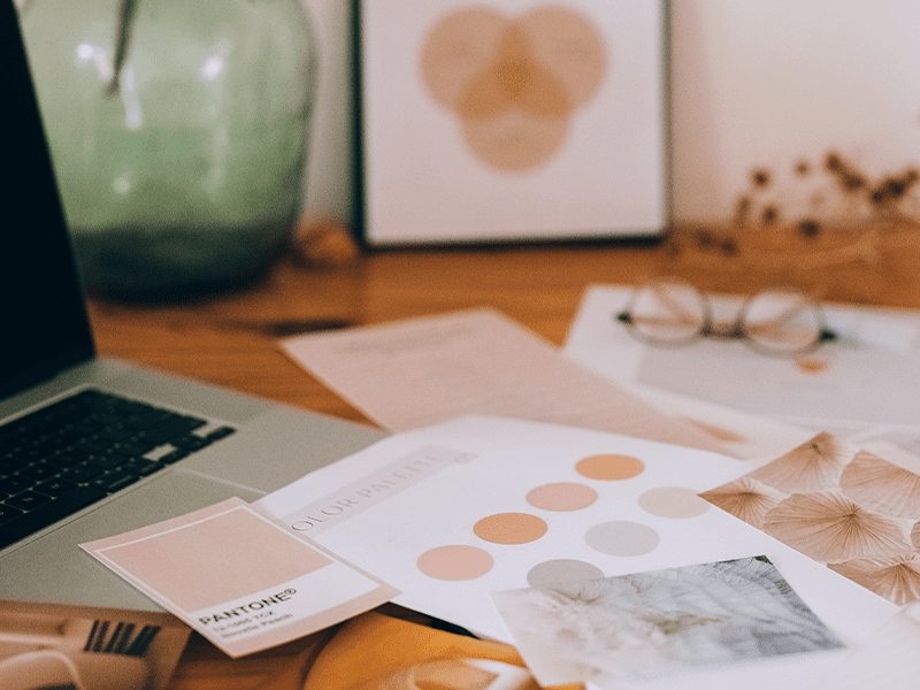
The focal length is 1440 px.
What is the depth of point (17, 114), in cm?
74.5
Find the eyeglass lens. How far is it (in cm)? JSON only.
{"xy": [782, 321], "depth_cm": 84.8}
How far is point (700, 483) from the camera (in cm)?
62.4
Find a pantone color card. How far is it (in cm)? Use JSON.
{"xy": [239, 576], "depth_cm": 57.4}
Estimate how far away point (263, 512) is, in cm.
62.1
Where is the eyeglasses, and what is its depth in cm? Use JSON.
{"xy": [751, 322], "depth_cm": 85.7}
